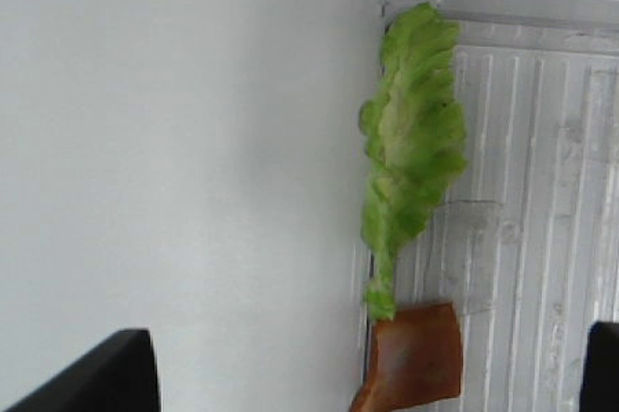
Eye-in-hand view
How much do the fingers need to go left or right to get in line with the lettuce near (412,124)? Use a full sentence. The sideways correction needed to align the end effector with the lettuce near (412,124) is 2.0 centimeters to the right.
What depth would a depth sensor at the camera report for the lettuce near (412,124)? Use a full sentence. In this image, the depth of the lettuce near (412,124) is roughly 27.4 centimeters.
